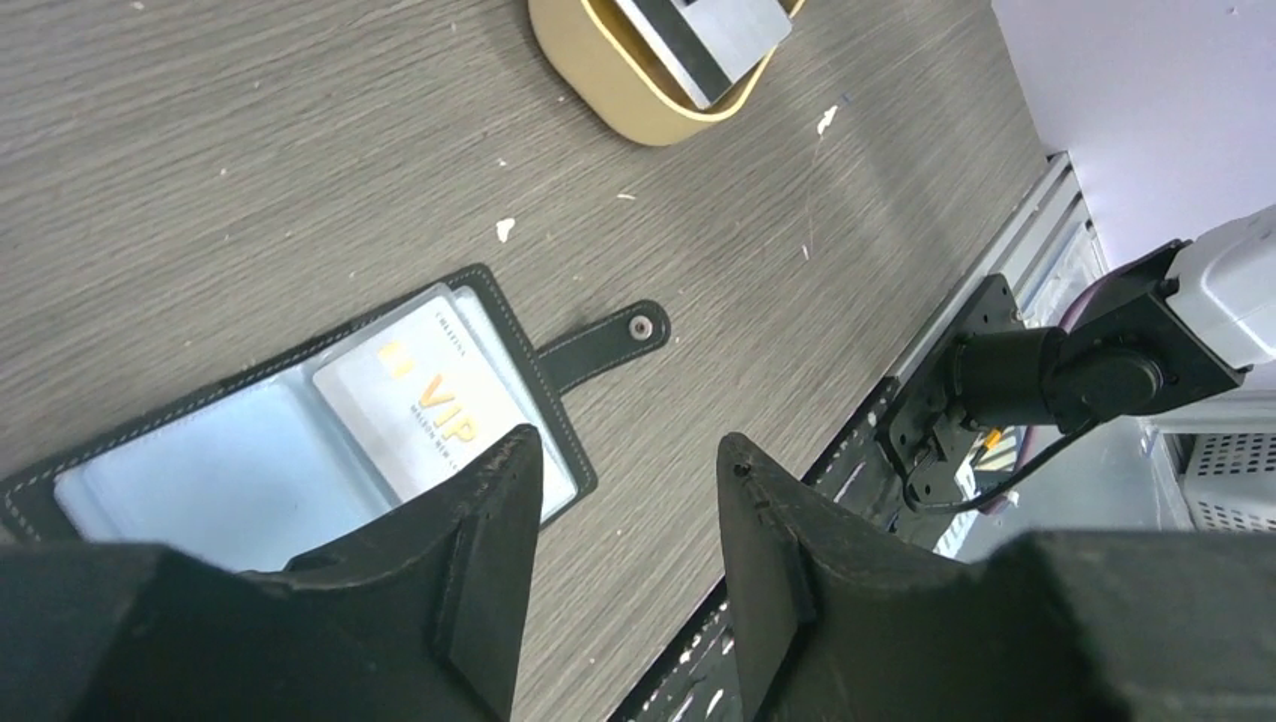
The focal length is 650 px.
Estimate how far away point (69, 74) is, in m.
0.186
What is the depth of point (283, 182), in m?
0.216
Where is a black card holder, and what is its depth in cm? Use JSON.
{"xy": [622, 337], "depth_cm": 26.7}
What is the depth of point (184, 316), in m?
0.197
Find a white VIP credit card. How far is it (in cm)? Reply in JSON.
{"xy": [414, 391], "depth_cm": 22.6}
